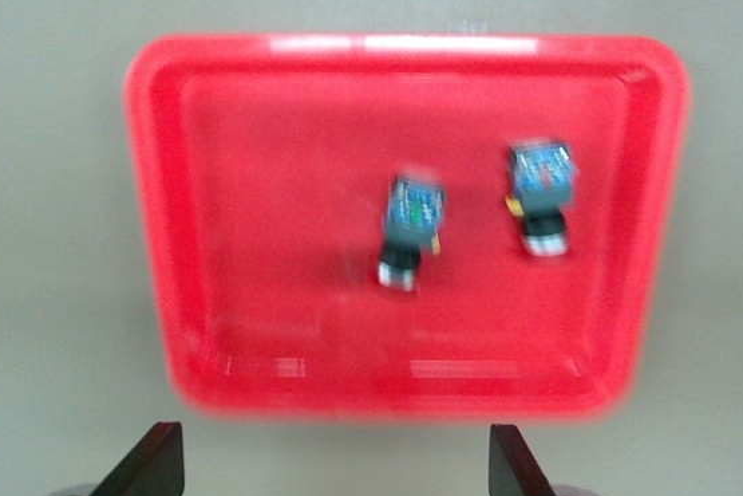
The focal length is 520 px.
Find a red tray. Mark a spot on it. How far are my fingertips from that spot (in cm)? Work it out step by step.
Where the fingertips would meet: at (338, 435), depth ~ 16.4 cm
Red tray: at (273, 140), depth ~ 34.2 cm
Ahead = object depth - fingertip depth = 34.2 - 16.4 = 17.8 cm
Right of the fingertips ~ -5.4 cm
Down from the fingertips ~ -12.7 cm
Distance = sqrt(ahead**2 + right**2 + down**2) = sqrt(17.8**2 + (-5.4)**2 + (-12.7)**2) = 22.5 cm
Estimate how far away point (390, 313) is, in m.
0.385
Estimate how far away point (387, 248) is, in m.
0.350
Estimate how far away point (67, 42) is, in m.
0.324
